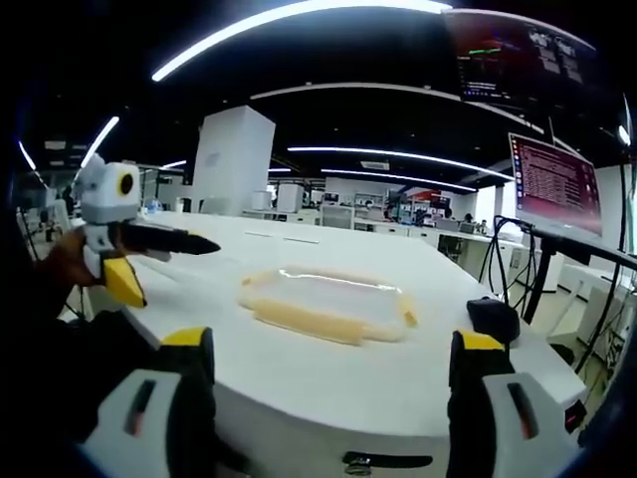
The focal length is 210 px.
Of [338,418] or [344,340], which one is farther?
[344,340]

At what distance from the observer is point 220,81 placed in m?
2.144

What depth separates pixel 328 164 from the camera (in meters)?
5.529

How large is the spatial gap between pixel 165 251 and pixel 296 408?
227mm

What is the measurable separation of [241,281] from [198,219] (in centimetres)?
104.0

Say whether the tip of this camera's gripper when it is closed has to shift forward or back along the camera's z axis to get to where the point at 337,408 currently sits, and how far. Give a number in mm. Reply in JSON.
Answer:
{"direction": "back", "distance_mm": 26}

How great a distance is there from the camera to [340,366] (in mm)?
145

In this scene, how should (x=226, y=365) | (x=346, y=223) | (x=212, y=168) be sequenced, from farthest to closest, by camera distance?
(x=212, y=168) > (x=346, y=223) > (x=226, y=365)

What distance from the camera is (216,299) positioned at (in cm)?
22.8

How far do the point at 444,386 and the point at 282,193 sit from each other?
9.737 ft

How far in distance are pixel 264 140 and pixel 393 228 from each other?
114.13 inches

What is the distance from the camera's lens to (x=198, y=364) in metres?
0.064

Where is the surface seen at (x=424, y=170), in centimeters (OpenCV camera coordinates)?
(264.1, -195.5, 514.5)

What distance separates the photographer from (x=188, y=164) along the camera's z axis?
10.927 ft

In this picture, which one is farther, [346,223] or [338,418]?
[346,223]

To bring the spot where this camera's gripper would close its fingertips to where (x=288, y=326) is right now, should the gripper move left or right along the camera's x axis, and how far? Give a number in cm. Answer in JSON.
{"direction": "left", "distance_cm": 5.1}

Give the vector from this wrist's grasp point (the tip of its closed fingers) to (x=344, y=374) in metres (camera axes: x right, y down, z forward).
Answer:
(0.001, 0.045, 0.008)

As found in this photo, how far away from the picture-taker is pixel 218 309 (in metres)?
0.205

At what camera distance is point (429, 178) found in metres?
5.012

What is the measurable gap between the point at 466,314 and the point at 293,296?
0.242 meters

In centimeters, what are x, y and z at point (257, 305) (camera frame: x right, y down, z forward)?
(-7.9, 7.0, 21.5)

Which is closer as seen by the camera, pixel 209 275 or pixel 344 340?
pixel 344 340

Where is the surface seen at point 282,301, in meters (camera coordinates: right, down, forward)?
(-0.056, 0.072, 0.243)

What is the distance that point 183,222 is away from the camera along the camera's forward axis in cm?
88.8

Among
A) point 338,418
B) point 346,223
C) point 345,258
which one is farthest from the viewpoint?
point 346,223

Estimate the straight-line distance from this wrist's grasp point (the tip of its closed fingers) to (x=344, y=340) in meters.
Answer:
0.062

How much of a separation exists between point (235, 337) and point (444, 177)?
243.24 inches
